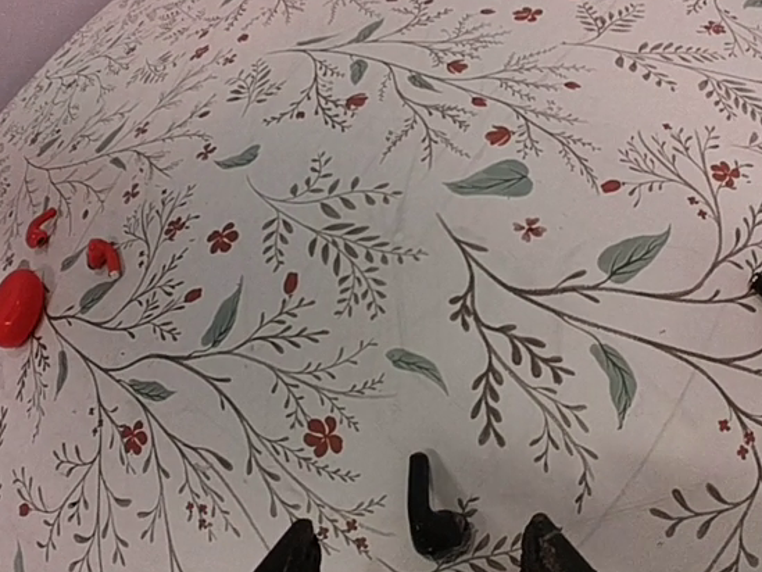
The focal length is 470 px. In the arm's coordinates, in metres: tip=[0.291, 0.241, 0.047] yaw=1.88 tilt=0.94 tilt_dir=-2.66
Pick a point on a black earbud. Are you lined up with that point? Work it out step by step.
Black earbud: at (435, 517)
Going straight down, the gripper lands at: (444, 534)
Offset right in the image ≈ -0.003 m
Offset up in the image ≈ 0.005 m
Image right, in the arm's axes = (cos(yaw), sin(yaw)) = (cos(1.88), sin(1.88)) = (-0.304, 0.953)
Image up, in the arm's axes = (-sin(yaw), cos(yaw)) = (-0.953, -0.304)
Move = offset right × image right + offset up × image up = -0.003 × (-0.304, 0.953) + 0.005 × (-0.953, -0.304) = (-0.004, -0.004) m
Goal = tip + move = (0.291, 0.241) + (-0.004, -0.004) = (0.287, 0.237) m
Length of the move = √((-0.004)² + (-0.004)²) = 0.006 m
Lined up (within 0.02 m)? 0.006 < 0.02, so yes
